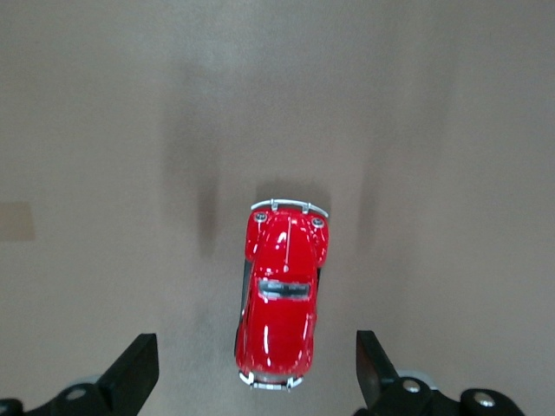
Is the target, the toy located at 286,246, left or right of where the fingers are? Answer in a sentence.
With respect to the fingers, the toy located at 286,246 is located on the right.
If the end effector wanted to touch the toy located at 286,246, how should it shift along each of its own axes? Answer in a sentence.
Measured from the fingertips in the tool frame, the toy located at 286,246 lies 1.3 cm right, 4.5 cm up and 0.6 cm forward.
